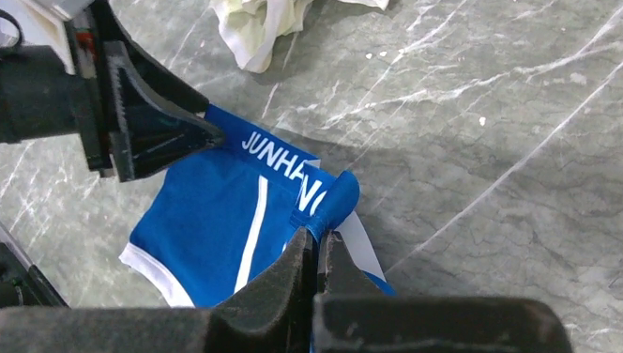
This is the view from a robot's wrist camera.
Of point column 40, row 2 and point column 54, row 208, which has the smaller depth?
point column 40, row 2

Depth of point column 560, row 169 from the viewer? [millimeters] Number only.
216

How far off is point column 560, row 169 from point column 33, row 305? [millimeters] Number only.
553

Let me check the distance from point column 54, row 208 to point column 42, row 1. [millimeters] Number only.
362

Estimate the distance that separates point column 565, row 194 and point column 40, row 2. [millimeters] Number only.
287

